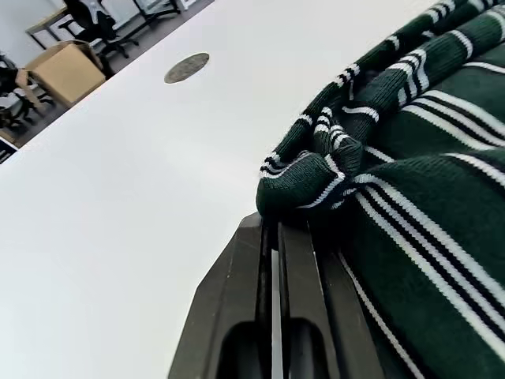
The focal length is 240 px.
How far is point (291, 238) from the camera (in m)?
0.068
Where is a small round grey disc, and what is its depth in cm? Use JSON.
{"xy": [187, 69], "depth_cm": 30.1}
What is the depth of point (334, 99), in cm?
9.3
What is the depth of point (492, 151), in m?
0.071
